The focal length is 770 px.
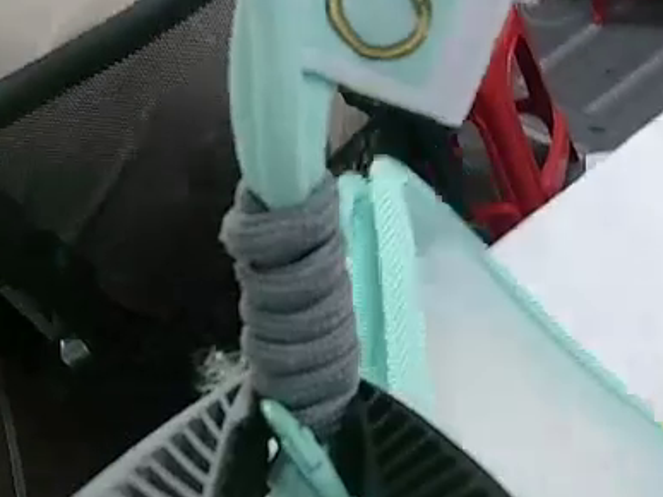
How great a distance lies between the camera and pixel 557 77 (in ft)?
6.437

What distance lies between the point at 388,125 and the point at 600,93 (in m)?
1.220

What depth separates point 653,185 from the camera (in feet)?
1.792

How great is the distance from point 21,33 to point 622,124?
1408 mm

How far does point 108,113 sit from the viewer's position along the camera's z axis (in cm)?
65.9

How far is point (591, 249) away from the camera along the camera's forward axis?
527 millimetres

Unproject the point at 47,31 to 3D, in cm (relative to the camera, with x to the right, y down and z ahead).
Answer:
(-26.5, -20.2, 72.5)

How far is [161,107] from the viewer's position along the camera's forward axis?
677mm

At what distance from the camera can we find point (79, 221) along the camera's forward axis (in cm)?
71.7

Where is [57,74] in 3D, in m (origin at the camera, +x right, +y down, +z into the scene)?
(-0.208, -0.132, 0.591)

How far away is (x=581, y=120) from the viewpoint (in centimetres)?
182.3

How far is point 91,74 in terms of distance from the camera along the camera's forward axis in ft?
2.006

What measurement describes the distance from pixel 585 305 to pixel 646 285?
40mm

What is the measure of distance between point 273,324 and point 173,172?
0.622 metres
